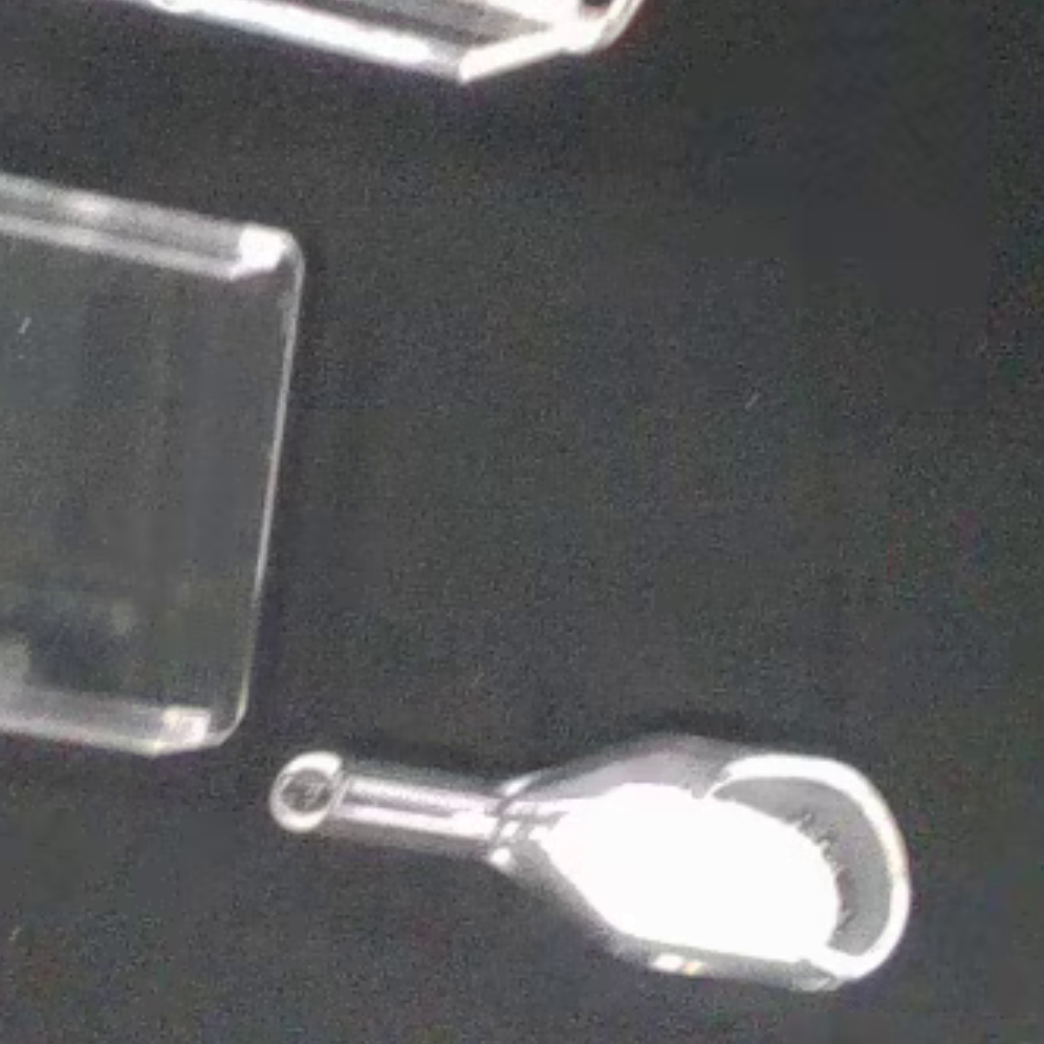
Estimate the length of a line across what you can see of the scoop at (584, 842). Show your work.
Physical size: about 11.0 cm
Endpoints: (267, 803), (910, 884)
Apparent size = sqrt((910 - 267)^2 + (884 - 803)^2) = 648 px
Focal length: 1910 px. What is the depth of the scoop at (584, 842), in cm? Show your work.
Distance = focal length * physical size / apparent size = 1910 * 11.0 / 648 = 32.4 cm
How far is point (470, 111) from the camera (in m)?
0.39
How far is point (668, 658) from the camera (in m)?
0.35
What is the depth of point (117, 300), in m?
0.35
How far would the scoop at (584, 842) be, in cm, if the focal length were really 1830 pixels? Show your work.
Distance = focal length * physical size / apparent size = 1830 * 11.0 / 648 = 31.1 cm
